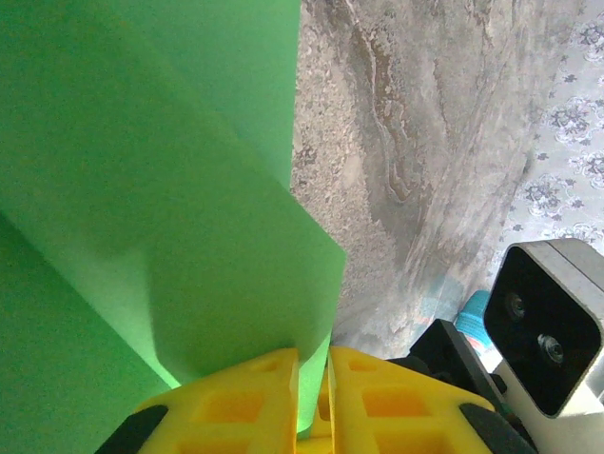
**Question:** In three-dimensional space, how far apart are the spot at 179,168 and the spot at 567,116?
a. 15.1 inches b. 25.2 inches c. 9.0 inches
**Answer:** b

**Question:** Let me know the depth of the spot at 229,199.
a. 2.7 inches b. 9.8 inches c. 5.2 inches
**Answer:** a

**Question:** Tell me how far it is between the spot at 515,174 and the spot at 229,199.
a. 1.8 inches b. 8.5 inches c. 18.7 inches d. 3.9 inches
**Answer:** c

**Question:** Is the spot at 302,389 more than 2.6 inches from where the picture was taken?
a. No b. Yes
**Answer:** b

**Question:** The spot at 515,174 is how far from the camera?
a. 17.8 inches b. 62.4 inches c. 33.3 inches
**Answer:** a

**Question:** Need depth of the spot at 179,168 from the camera.
a. 3.8 inches b. 1.1 inches c. 2.5 inches d. 1.6 inches
**Answer:** c

**Question:** Looking at this photo, what's the depth of the spot at 521,153?
a. 28.6 inches b. 17.4 inches
**Answer:** b

**Question:** From this vantage point, how far off is the spot at 573,393?
a. 8.1 inches b. 2.0 inches c. 4.0 inches
**Answer:** c

